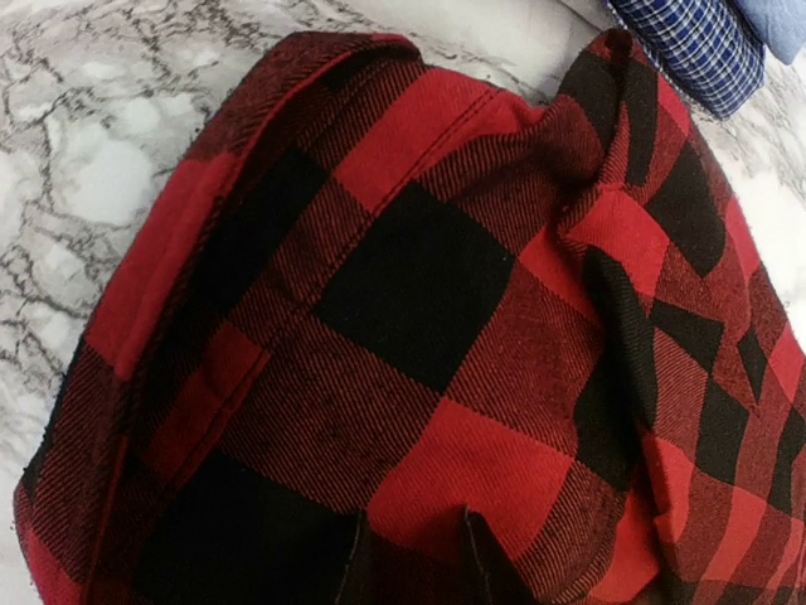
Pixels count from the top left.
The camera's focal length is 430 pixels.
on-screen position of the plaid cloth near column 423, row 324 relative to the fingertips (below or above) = above
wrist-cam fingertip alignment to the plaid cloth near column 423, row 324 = right 0.2 cm, up 4.6 cm
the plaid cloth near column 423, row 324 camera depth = 9.2 cm
